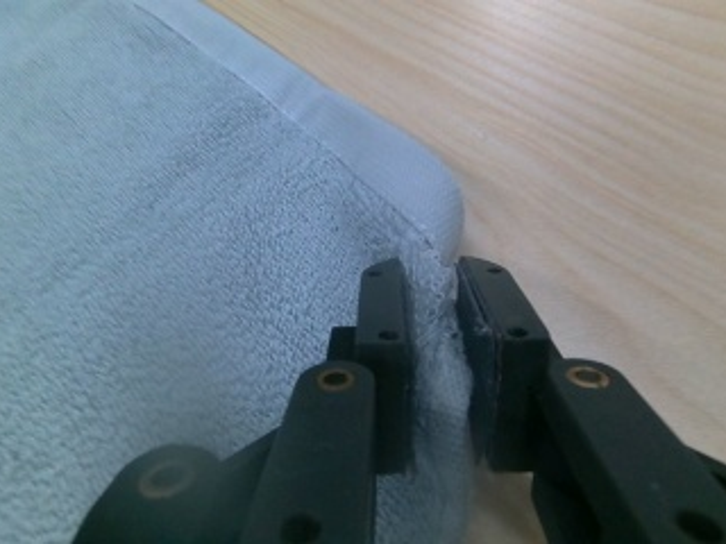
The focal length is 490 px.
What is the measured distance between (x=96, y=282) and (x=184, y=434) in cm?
5.7

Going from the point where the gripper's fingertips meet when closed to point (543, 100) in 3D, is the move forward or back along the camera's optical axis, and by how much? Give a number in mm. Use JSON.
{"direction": "forward", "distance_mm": 29}

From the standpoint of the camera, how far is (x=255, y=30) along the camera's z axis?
186mm

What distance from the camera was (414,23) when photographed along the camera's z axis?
0.550 ft

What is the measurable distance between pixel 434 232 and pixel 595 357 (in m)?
0.045

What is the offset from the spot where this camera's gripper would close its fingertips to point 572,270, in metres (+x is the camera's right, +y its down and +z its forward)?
(0.036, -0.009, 0.003)

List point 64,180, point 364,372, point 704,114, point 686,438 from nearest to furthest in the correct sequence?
point 364,372
point 686,438
point 704,114
point 64,180

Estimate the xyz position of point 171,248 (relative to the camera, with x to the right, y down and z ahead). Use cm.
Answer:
(-5.1, -0.6, 13.4)

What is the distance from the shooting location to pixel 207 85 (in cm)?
17.2

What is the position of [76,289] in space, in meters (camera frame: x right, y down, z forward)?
(-0.077, 0.005, 0.136)

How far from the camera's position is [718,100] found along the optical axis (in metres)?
0.128

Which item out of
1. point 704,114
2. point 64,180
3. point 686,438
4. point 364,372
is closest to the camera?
point 364,372

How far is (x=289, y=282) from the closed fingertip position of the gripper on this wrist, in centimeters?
3.3

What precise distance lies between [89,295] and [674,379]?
14.2cm

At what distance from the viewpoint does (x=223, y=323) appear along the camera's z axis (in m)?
0.116

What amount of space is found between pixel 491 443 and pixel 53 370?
10.4cm

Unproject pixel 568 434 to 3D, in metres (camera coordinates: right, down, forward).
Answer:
(0.026, 0.020, 0.060)

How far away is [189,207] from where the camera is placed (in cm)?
14.2

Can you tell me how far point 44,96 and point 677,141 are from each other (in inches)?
8.46

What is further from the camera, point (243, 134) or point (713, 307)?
point (243, 134)

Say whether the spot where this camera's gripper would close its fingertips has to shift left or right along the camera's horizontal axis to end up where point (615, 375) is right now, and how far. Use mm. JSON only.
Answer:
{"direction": "right", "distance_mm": 21}

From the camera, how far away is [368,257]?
0.114 m

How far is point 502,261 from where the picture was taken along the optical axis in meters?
0.119

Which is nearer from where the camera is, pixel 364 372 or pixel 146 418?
pixel 364 372

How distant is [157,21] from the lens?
19.8 centimetres

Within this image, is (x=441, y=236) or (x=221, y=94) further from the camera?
(x=221, y=94)

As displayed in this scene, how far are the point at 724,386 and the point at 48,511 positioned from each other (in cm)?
13.7
